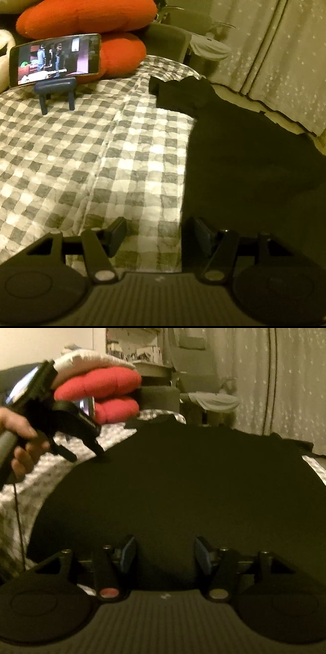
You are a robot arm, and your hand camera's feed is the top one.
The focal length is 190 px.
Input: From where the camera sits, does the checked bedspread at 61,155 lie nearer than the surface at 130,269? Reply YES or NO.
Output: NO
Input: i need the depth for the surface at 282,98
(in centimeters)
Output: 162.9 cm
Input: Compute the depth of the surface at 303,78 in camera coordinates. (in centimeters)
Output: 140.4 cm
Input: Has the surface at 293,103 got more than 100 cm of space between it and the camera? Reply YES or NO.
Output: YES
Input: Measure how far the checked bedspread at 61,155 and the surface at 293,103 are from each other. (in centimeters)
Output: 219.6 cm
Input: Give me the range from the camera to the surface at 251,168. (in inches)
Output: 10.4 in
